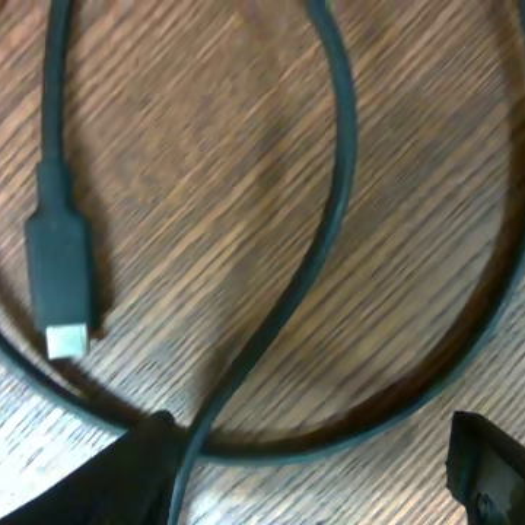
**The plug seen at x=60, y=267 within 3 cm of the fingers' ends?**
No.

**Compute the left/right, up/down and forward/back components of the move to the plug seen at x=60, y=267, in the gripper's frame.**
Left 5.6 cm; up 2.8 cm; forward 1.9 cm.

